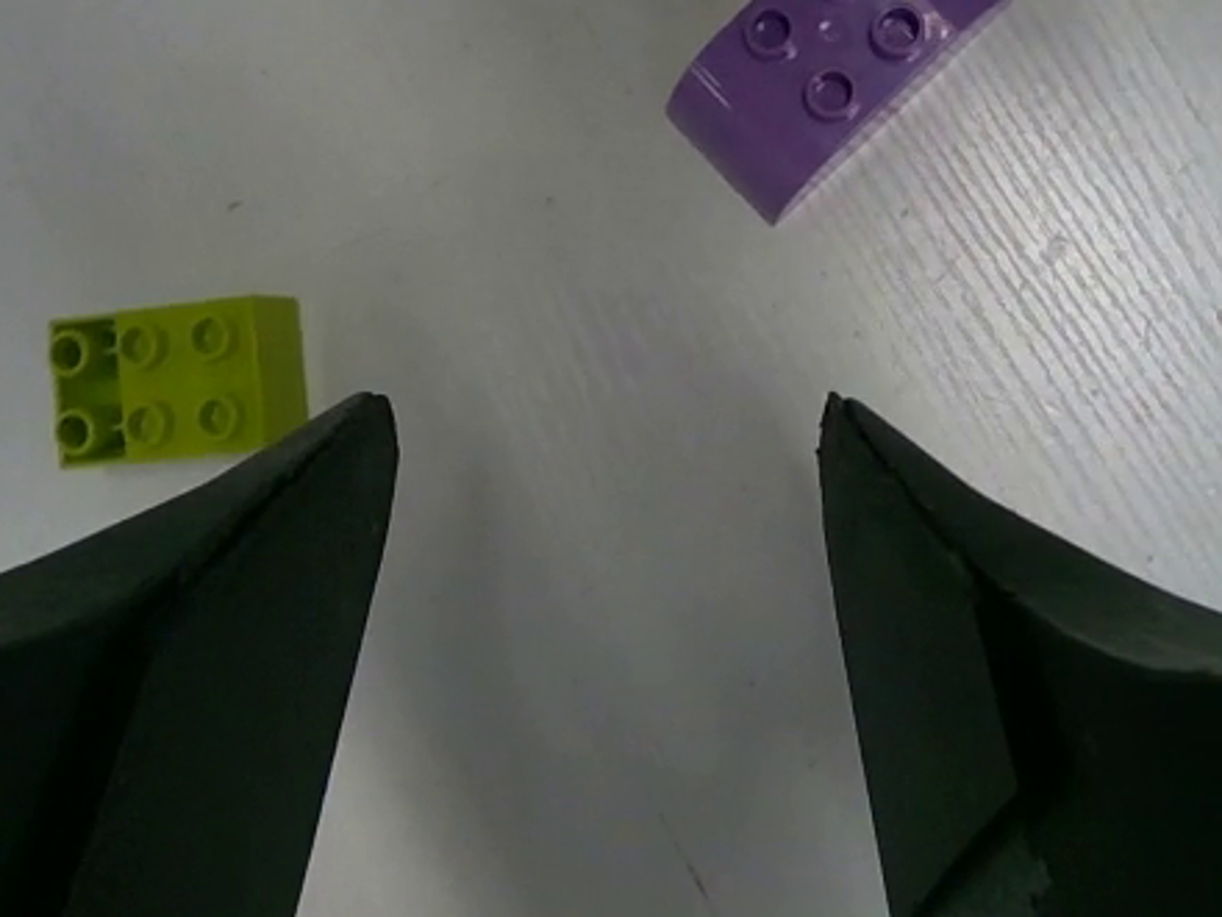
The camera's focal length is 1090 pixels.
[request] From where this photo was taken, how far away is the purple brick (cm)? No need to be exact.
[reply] 20 cm
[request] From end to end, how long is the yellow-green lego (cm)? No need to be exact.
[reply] 5 cm
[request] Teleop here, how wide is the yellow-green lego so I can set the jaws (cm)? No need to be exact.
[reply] 3 cm
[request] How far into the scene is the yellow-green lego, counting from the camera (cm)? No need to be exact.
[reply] 22 cm
